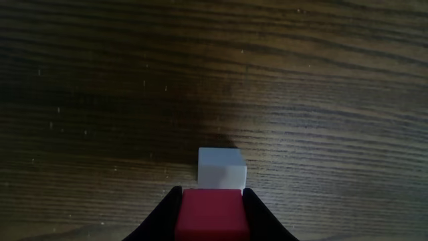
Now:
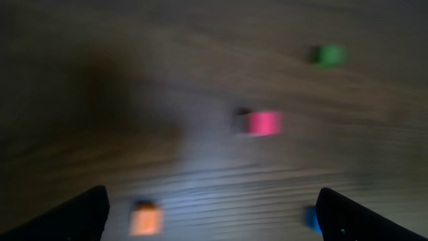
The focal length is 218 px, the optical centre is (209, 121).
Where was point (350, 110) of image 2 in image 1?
out of view
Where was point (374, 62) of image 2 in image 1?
out of view
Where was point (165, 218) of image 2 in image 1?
out of view
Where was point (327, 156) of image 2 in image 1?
[402, 211]
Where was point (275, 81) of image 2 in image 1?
[289, 54]
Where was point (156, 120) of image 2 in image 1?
[22, 167]
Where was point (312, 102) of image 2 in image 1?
[388, 96]
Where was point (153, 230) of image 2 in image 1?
out of view
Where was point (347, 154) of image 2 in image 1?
out of view
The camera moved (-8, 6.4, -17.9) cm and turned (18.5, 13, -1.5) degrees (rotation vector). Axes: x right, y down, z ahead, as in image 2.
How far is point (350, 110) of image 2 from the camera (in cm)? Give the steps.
Match in image 1: out of view, so can't triangulate
Depth ≈ 35.3 cm
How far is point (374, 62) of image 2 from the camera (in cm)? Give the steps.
Match in image 1: out of view, so can't triangulate
Depth ≈ 38.0 cm
